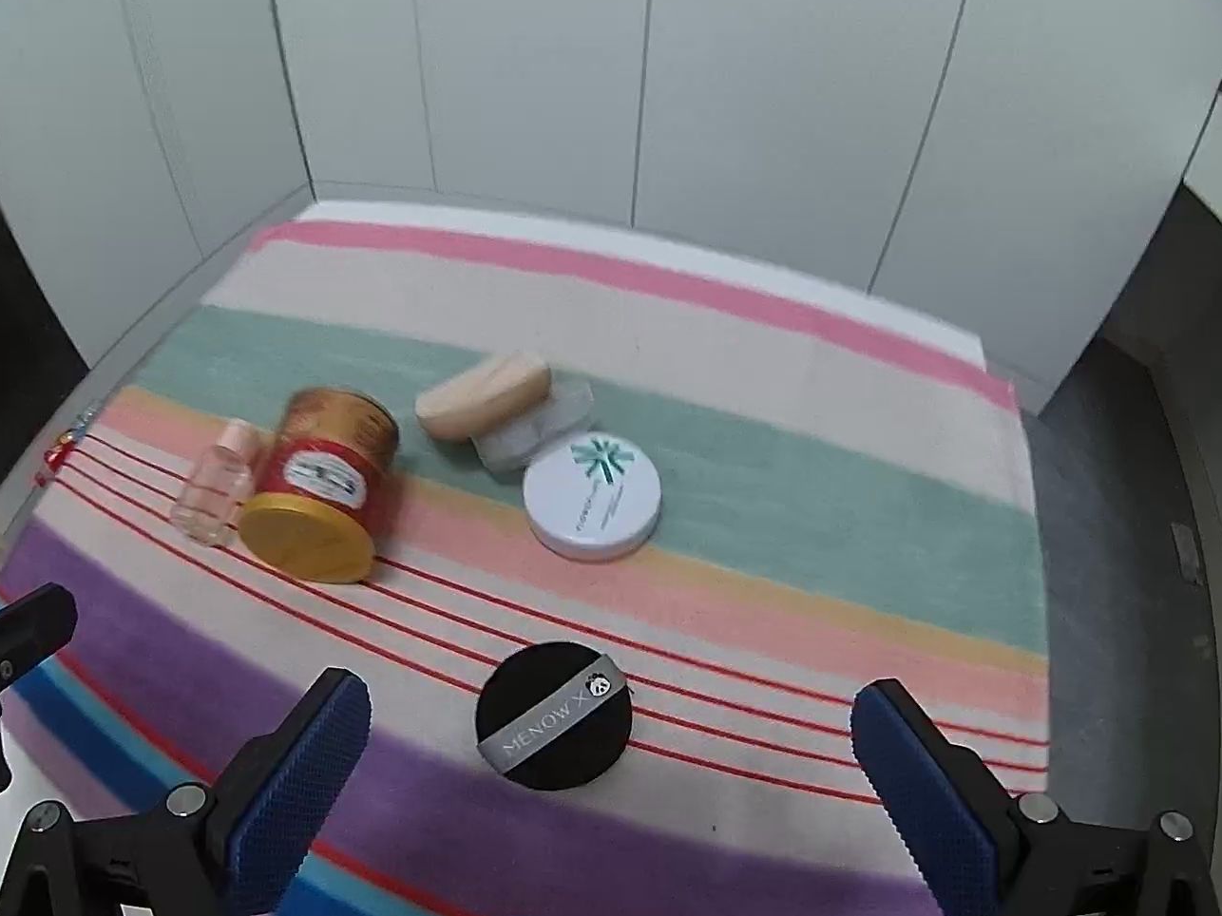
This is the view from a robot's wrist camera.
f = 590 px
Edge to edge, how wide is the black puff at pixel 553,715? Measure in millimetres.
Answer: 55
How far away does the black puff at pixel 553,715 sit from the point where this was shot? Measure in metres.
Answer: 0.188
